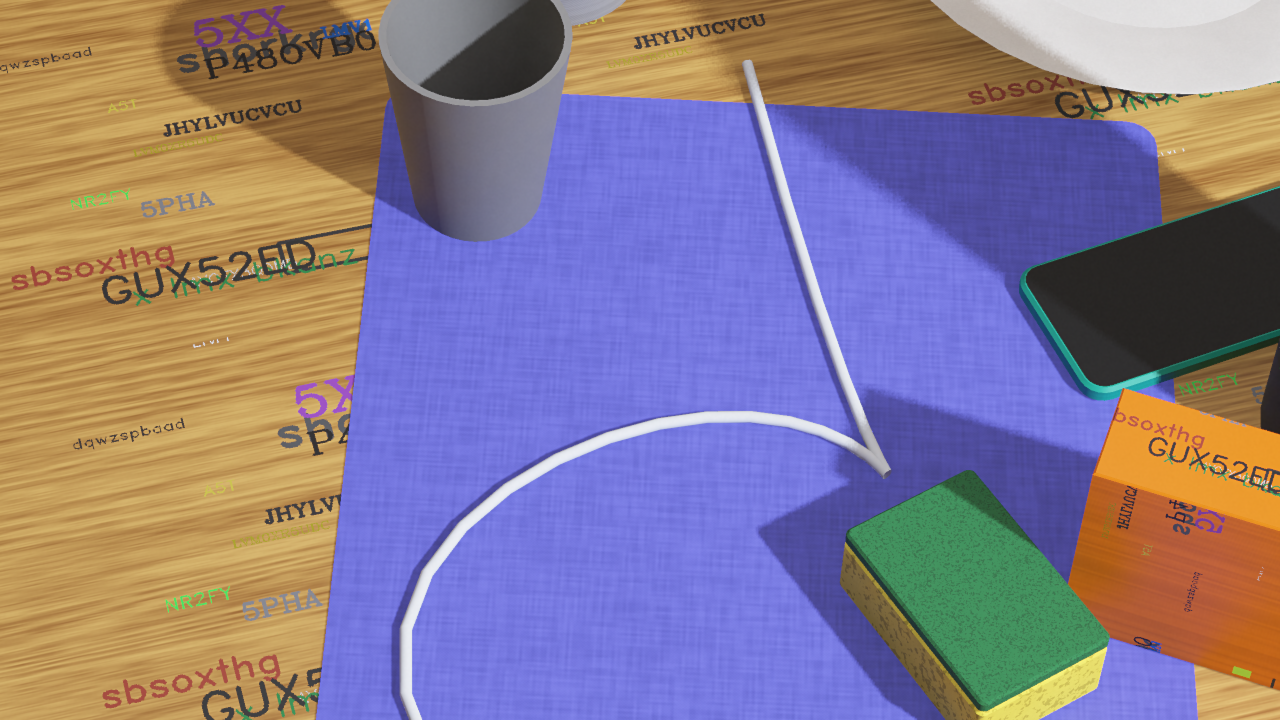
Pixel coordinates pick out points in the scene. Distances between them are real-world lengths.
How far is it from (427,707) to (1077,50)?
1.353 feet

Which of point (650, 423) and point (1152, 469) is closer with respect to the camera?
point (1152, 469)

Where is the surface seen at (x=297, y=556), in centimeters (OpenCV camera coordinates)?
(-12.8, 7.4, 128.9)

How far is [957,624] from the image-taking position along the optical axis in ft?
4.06

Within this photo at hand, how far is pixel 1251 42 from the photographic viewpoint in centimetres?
145.1

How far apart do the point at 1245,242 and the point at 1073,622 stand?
0.22 m

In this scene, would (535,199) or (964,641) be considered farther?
(535,199)

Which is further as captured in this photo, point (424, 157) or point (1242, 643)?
point (424, 157)

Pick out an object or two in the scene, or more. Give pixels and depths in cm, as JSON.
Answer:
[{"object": "cup", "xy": [476, 142], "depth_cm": 132.5}]

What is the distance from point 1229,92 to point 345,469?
0.41 meters

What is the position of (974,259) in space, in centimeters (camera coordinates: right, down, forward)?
(13.5, -4.0, 138.7)

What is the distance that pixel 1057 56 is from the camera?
143.6 cm

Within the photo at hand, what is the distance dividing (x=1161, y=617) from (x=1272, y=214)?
0.22 metres

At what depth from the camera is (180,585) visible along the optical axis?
1280 millimetres

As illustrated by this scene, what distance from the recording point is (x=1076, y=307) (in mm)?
1363

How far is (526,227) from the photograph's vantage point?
139.1 cm

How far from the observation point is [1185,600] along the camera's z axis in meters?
1.24

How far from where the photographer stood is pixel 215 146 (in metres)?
1.41
